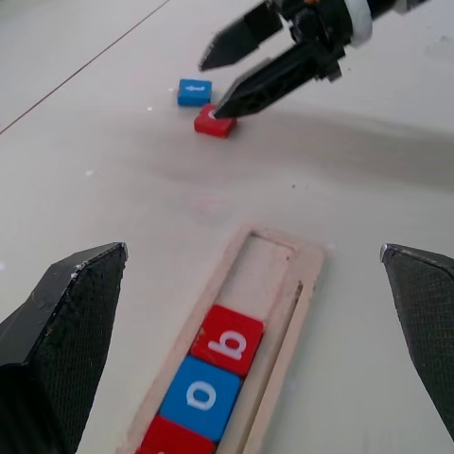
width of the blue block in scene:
30 mm
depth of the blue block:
337 mm
